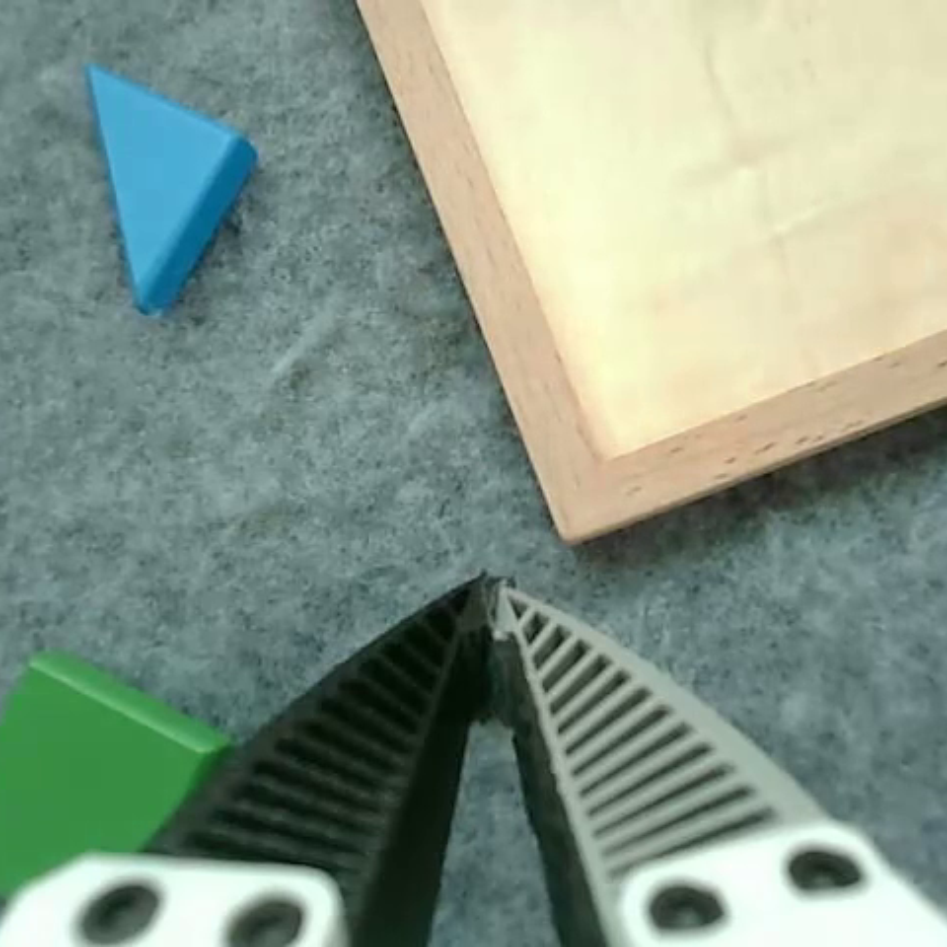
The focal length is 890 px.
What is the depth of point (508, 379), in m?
0.14
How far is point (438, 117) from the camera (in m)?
0.15
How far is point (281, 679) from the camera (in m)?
0.14
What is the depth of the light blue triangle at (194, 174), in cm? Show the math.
True span: about 2.4 cm
Edges: (114, 191), (255, 162)
Span in the image = sqrt((255 - 114)^2 + (191 - 162)^2) = 144 px
Depth = focal length * true span / span in the image = 890 * 2.4 / 144 = 14.8 cm
